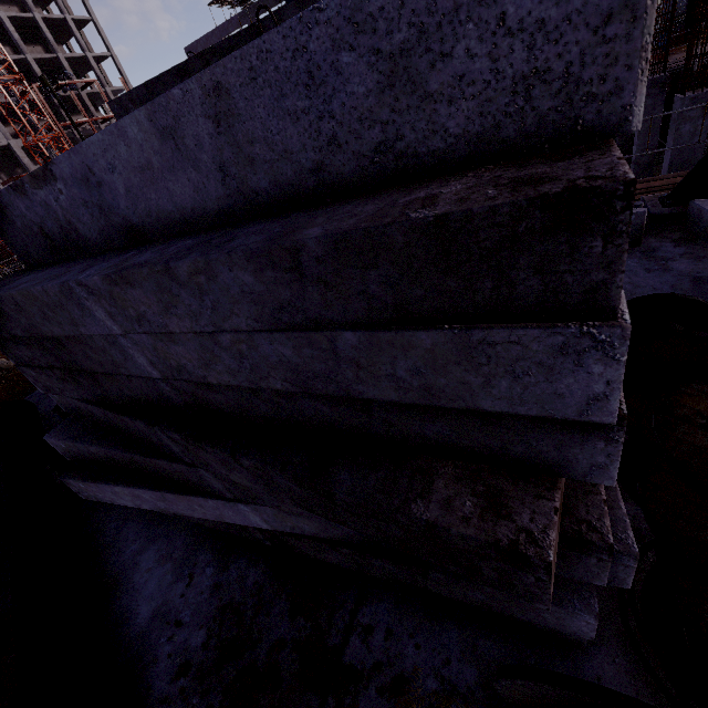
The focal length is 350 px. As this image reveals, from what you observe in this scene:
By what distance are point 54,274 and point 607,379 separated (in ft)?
8.50

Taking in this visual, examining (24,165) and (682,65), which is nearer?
(682,65)

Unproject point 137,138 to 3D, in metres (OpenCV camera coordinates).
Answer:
(-0.96, -0.95, 1.57)

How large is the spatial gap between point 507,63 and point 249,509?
2.44m

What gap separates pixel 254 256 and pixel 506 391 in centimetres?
84

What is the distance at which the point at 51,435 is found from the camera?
3025 millimetres

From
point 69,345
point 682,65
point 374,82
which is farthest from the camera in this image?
point 682,65

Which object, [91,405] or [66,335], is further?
[91,405]

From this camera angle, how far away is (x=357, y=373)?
1.21 meters

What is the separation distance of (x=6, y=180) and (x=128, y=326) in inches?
2294

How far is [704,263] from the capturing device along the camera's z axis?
4.24 meters

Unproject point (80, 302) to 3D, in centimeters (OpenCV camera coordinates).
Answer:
(-132, -25, 171)

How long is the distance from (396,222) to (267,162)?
796 mm

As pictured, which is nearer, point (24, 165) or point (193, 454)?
point (193, 454)

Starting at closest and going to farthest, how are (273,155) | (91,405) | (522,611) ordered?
(273,155) < (522,611) < (91,405)

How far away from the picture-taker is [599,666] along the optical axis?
183 cm

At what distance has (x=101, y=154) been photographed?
173 cm

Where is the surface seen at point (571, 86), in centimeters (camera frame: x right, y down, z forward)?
(53, -65, 86)

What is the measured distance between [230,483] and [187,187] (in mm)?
1625

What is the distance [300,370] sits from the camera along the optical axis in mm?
1330

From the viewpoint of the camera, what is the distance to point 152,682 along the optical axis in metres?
2.37

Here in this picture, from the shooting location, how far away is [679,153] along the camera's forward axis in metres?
8.54

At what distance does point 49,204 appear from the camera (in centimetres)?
221
